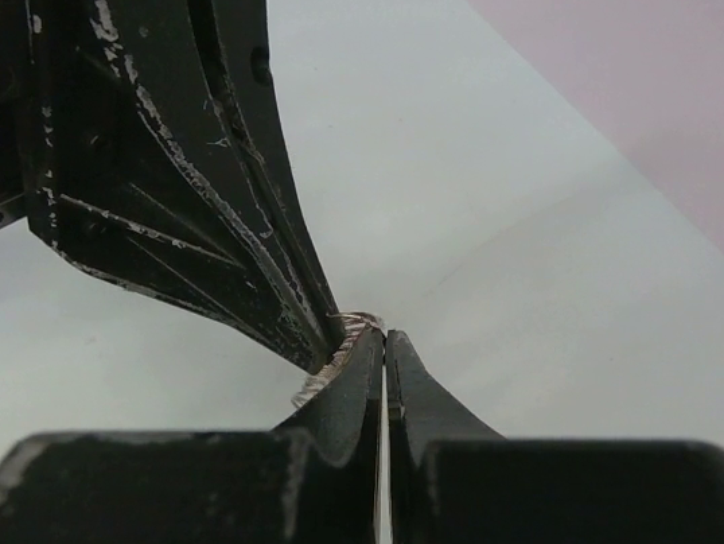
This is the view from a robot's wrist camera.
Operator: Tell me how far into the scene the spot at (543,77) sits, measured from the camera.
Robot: The camera sees the spot at (543,77) at a depth of 26.7 inches.
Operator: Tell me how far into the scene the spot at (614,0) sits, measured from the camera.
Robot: The camera sees the spot at (614,0) at a depth of 22.4 inches.
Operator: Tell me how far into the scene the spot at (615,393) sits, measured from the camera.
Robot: The camera sees the spot at (615,393) at a depth of 17.4 inches.
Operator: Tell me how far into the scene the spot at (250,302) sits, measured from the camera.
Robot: The camera sees the spot at (250,302) at a depth of 5.7 inches.
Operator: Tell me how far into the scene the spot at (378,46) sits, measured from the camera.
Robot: The camera sees the spot at (378,46) at a depth of 25.3 inches.
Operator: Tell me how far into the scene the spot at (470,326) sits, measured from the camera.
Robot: The camera sees the spot at (470,326) at a depth of 17.8 inches.
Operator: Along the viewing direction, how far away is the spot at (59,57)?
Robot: The spot at (59,57) is at a depth of 4.2 inches.
